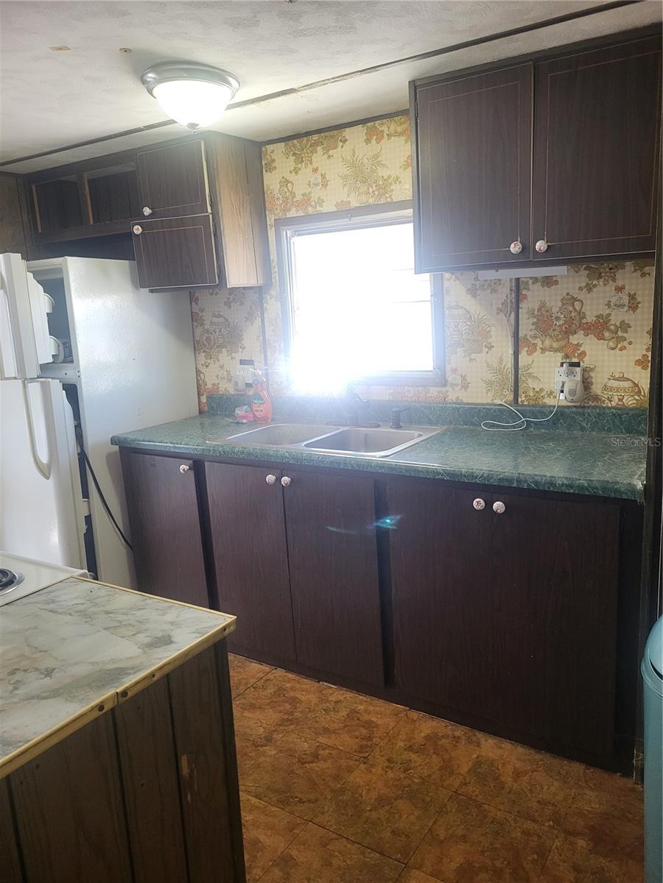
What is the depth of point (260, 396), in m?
3.061
